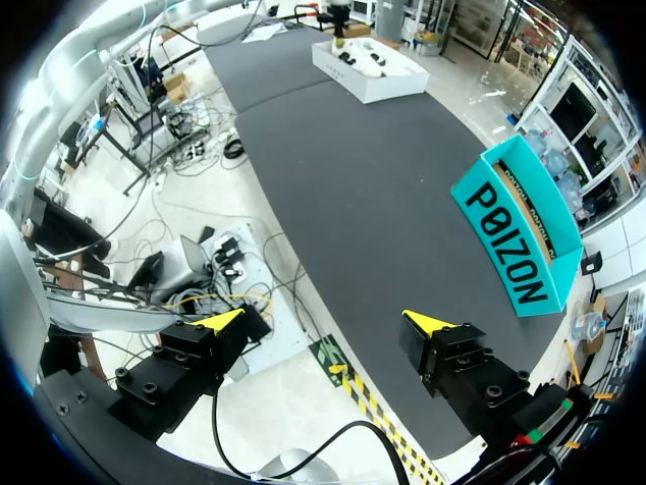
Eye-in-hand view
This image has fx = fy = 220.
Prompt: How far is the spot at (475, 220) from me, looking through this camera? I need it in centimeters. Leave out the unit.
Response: 42.8

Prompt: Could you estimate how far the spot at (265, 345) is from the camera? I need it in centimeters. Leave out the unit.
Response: 98.8

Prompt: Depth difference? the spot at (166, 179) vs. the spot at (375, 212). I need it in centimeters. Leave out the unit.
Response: 98.3

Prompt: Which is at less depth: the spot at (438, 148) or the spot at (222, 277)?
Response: spot at (438, 148)

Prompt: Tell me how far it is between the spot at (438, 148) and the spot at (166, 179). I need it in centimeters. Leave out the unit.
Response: 194.7

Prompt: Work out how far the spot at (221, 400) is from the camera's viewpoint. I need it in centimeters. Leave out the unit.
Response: 97.9

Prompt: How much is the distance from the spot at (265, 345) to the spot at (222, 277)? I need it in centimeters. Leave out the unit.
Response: 42.5

